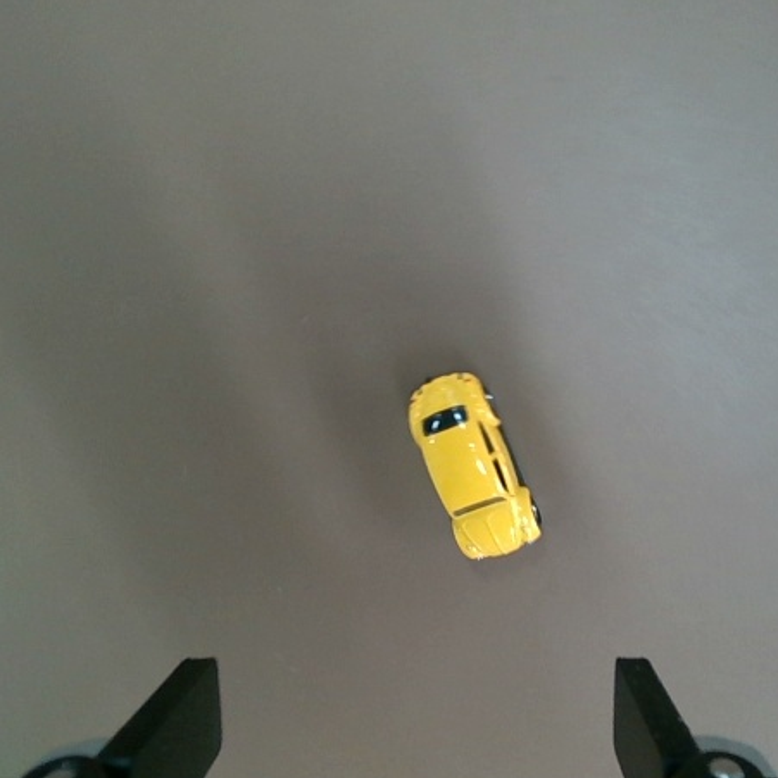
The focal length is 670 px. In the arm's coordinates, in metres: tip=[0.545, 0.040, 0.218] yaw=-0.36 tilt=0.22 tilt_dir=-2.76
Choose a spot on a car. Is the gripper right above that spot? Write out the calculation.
Car: at (473, 466)
Going straight down, the gripper lands at: (501, 447)
Offset right in the picture ≈ -0.012 m
Offset up in the picture ≈ -0.007 m
Picture right, in the arm's axes = (cos(yaw), sin(yaw)) = (cos(-0.36), sin(-0.36)) = (0.936, -0.352)
Picture up, in the arm's axes = (-sin(yaw), cos(yaw)) = (0.352, 0.936)
Move = offset right × picture right + offset up × picture up = -0.012 × (0.936, -0.352) + (-0.007) × (0.352, 0.936) = (-0.014, -0.002) m
Goal = tip + move = (0.545, 0.040) + (-0.014, -0.002) = (0.531, 0.038) m
Length of the move = √((-0.014)² + (-0.002)²) = 0.014 m
Lined up (within 0.02 m)? 0.014 < 0.02, so yes
